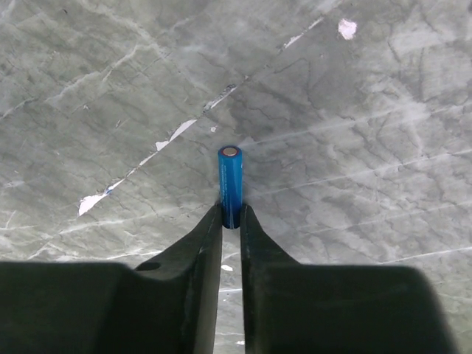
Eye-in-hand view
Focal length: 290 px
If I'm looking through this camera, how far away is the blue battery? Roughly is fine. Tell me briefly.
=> I'd say 12 centimeters.
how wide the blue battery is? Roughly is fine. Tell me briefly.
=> 1 centimeter
